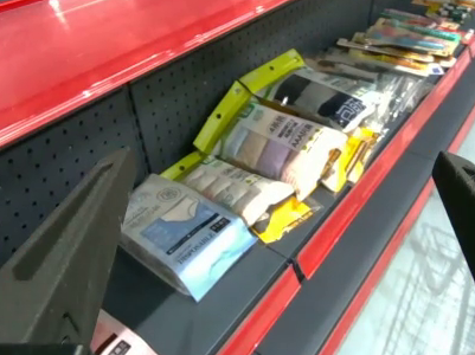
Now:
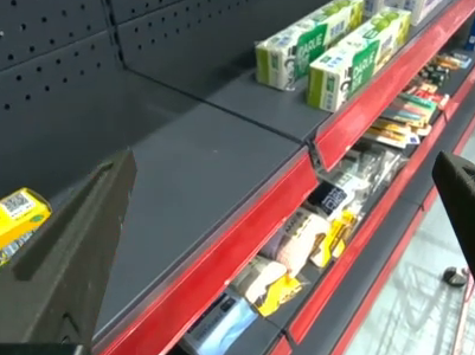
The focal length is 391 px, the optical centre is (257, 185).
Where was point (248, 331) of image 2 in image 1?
[245, 259]
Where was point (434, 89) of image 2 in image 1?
[455, 26]
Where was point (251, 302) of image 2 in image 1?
[250, 223]
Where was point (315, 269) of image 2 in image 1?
[328, 193]
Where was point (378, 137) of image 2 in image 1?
[396, 66]
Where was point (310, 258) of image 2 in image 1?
[322, 181]
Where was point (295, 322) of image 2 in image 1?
[305, 250]
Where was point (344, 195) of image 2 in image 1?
[362, 107]
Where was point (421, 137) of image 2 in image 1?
[444, 69]
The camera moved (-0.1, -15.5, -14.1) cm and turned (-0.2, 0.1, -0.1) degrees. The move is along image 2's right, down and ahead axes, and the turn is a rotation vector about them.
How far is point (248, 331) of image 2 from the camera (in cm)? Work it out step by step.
Match in image 1: (245, 259)
Lens distortion: small
Without the rotation = (245, 259) rotated by (0.2, -0.1, 0.1) degrees = (244, 258)
Shift in y = 258 - 331 = -73 px
Pixels from centre = 258 - 185 = 73 px
Depth = (focal length · move down - pixels from centre · move ahead) / shift = (391 · (-15.5) - 73 · (-14.1)) / (-73) = (-6060.5 - (-1029.3)) / (-73) = -5031.2 / (-73) = 68.9 cm
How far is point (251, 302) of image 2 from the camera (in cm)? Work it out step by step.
Match in image 1: (250, 223)
Lens distortion: small
Without the rotation = (250, 223) rotated by (0.2, -0.1, 0.1) degrees = (249, 222)
Shift in y = 222 - 302 = -80 px
Pixels from centre = 222 - 185 = 37 px
Depth = (focal length · move down - pixels from centre · move ahead) / shift = (391 · (-15.5) - 37 · (-14.1)) / (-80) = (-6060.5 - (-521.7)) / (-80) = -5538.8 / (-80) = 69.2 cm
